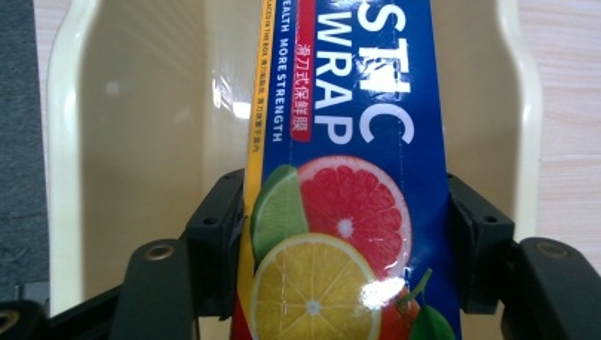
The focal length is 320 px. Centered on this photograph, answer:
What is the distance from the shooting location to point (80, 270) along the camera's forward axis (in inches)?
4.15

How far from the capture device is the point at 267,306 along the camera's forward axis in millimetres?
77

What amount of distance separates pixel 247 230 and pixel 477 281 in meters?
0.06

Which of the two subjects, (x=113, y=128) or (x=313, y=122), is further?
(x=113, y=128)

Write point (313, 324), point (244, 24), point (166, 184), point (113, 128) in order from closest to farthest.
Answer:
point (313, 324), point (113, 128), point (166, 184), point (244, 24)

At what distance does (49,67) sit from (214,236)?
8.2 cm

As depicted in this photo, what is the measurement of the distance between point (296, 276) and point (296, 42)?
0.222ft

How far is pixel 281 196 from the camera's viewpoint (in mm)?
84

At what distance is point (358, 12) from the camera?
0.340 feet

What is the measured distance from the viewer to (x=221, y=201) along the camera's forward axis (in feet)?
0.27

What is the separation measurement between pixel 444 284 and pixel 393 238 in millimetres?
16

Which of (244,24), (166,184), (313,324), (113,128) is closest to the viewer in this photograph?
(313,324)

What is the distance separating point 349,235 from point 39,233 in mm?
1137

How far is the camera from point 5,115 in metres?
0.88

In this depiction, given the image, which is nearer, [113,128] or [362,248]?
[362,248]

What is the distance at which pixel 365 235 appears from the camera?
8.1 centimetres

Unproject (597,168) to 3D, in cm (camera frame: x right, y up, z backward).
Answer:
(27.4, 0.1, -29.2)

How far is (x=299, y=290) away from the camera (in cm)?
7.7

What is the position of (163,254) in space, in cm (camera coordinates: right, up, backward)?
(-2.9, -1.8, -6.7)

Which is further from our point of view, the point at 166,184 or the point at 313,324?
the point at 166,184

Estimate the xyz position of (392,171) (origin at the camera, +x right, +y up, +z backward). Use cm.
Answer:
(2.5, 0.0, -8.6)

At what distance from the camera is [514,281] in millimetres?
68

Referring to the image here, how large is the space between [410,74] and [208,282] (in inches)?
3.12
